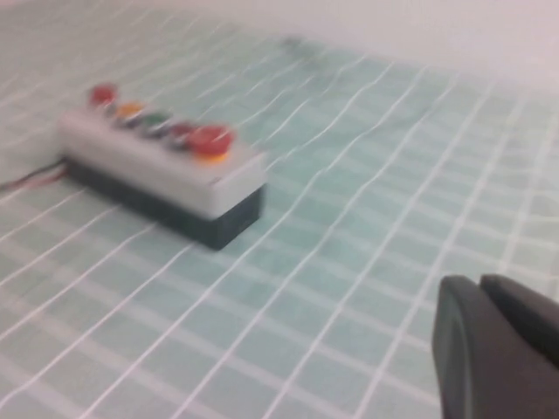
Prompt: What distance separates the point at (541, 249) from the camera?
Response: approx. 41.5 centimeters

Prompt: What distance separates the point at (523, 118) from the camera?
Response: approx. 60.6 centimeters

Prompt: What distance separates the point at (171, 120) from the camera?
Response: approx. 44.9 centimeters

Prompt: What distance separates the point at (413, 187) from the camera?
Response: approx. 48.7 centimeters

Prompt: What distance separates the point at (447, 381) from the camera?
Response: approx. 10.7 centimeters

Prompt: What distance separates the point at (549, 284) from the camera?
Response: approx. 38.3 centimeters

